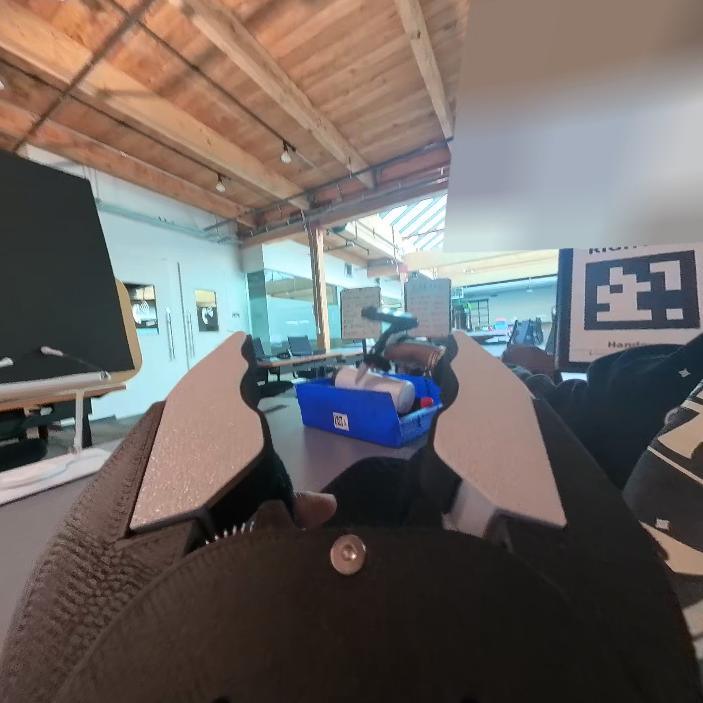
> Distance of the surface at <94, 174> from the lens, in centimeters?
382.3 cm.
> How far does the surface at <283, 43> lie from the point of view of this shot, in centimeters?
250.9 cm.
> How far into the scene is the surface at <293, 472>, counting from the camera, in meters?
0.452 m.
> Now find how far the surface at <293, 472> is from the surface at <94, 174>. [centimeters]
529.1 cm.
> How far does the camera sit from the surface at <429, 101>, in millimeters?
3260 mm.
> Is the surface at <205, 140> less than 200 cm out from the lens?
Nope.
